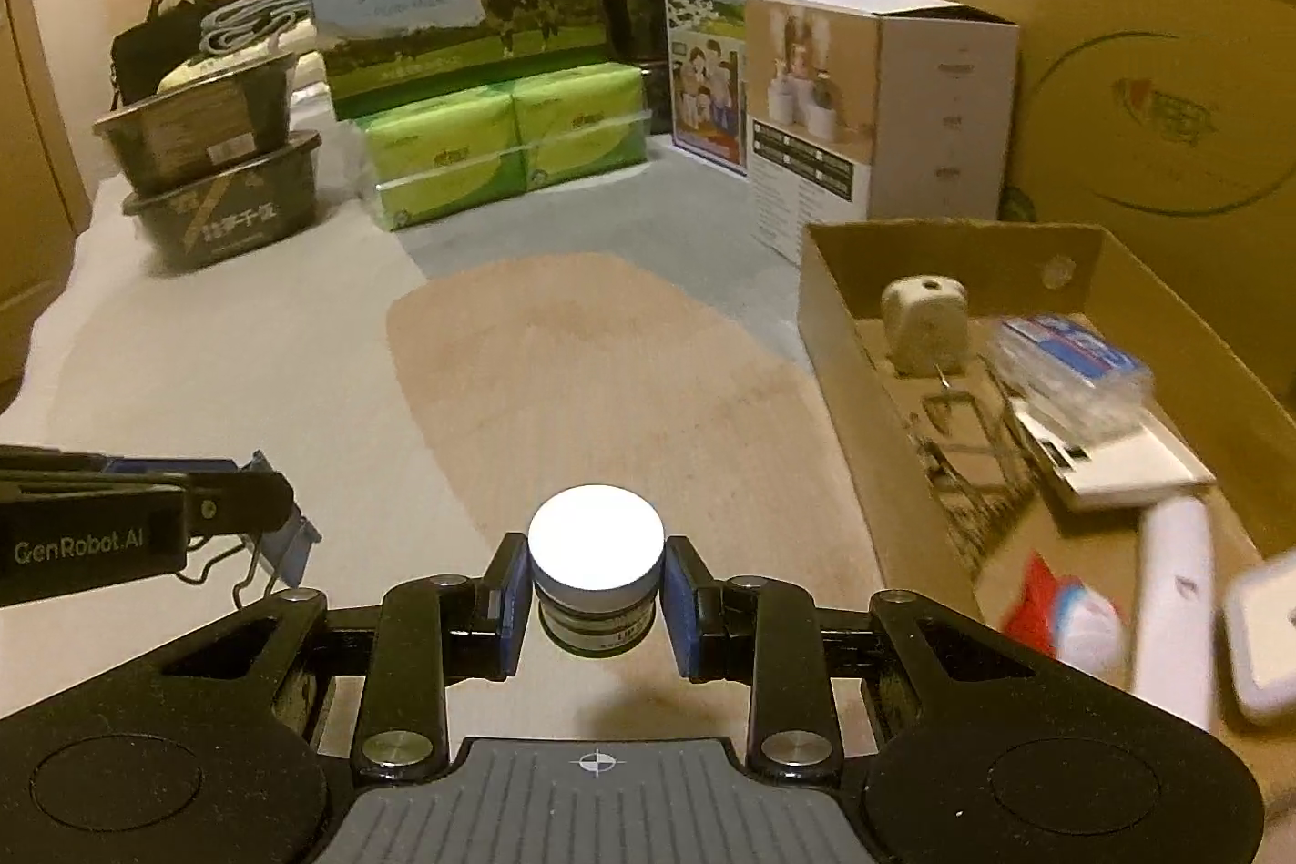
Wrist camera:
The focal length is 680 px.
If the robot picked up the small white-lidded jar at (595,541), would it need to carry it left or right to reach the cardboard box at (878,93)?
A) left
B) right
Answer: B)
If the cardboard box at (878,93) is your reference, is the small white-lidded jar up or down in this image?
A) up
B) down
Answer: B)
To be at the cardboard box at (878,93), must the small white-lidded jar go farther from the camera or closer to it?
A) closer
B) farther
Answer: B)
With the gripper camera view in mind, would the small white-lidded jar be wider than 5 centimetres?
A) Yes
B) No
Answer: B)
